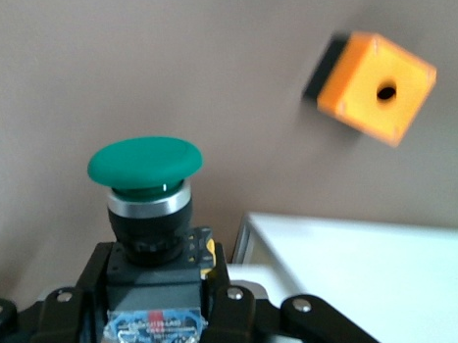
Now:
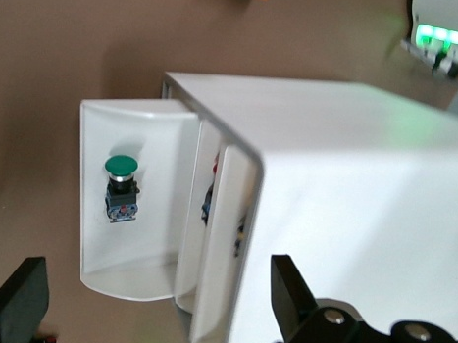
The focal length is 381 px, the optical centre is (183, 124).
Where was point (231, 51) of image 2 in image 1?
[331, 190]
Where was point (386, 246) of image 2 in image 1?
out of view
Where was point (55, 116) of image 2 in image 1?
hidden
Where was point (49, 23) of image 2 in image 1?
hidden
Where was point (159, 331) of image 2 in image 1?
out of view
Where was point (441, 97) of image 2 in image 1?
out of view
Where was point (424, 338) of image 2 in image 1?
on the gripper
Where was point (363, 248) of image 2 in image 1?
out of view
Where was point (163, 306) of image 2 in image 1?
out of view
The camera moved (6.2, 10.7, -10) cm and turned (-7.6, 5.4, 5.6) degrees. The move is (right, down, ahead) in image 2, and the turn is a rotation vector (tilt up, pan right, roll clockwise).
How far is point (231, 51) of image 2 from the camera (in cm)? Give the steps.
Same point in image 1: (331, 190)
Lens distortion: small
Corrected for the turn = (331, 190) rotated by (7.6, -5.4, -5.6) degrees = (293, 125)
Disparity in y = 125 - 51 = 74 px
Pixels from centre = 125 - 124 = 1 px
Depth = (focal length * move down - pixels from centre * move ahead) / disparity = (381 * 10.7 - 1 * (-10)) / 74 = (4076.7 - (-10)) / 74 = 4086.7 / 74 = 55.2 cm
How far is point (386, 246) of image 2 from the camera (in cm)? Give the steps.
Same point in image 1: out of view, so can't triangulate
Depth ≈ 35.8 cm
